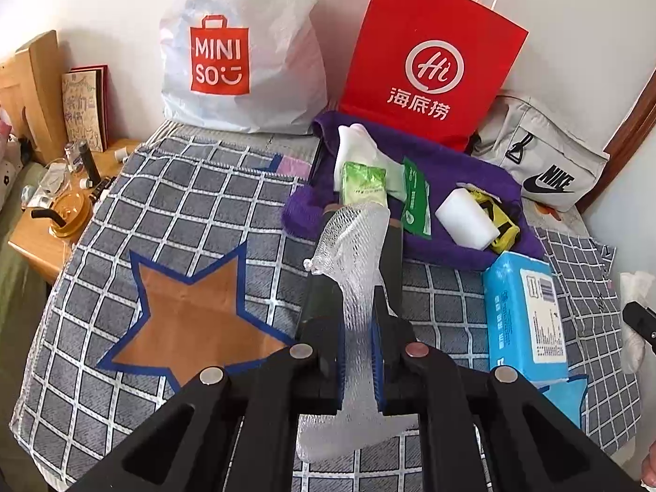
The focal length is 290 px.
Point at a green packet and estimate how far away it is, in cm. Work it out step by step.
Location: (364, 184)
Opposite edges: (341, 183), (385, 184)
Size in the image = √((385 − 341)² + (184 − 183)²) = 44 px
True size ≈ 5.1 cm
Distance from the camera = focal length × true size / size in the image = 290 × 5.1 / 44 = 33.6 cm
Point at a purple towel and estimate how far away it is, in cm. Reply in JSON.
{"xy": [445, 167], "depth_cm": 46.2}
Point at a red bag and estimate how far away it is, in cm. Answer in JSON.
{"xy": [434, 57], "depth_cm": 34.8}
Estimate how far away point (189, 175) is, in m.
0.315
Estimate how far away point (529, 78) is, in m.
0.465
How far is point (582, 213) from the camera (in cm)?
67.6
